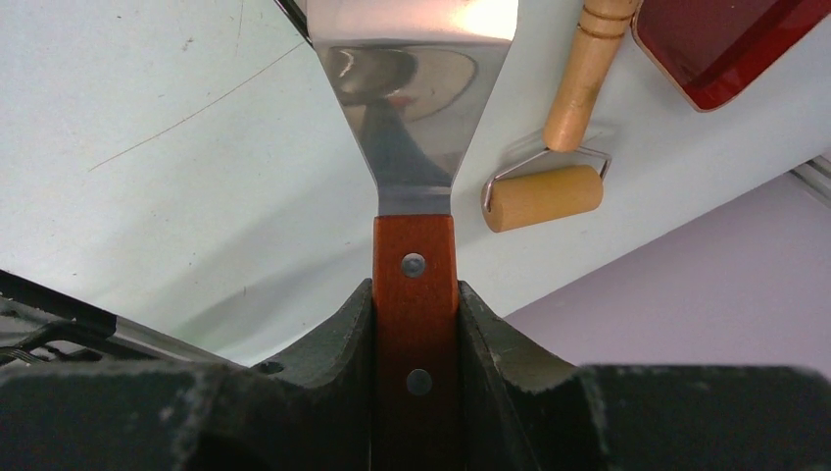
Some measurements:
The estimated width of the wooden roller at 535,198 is 3.7 centimetres.
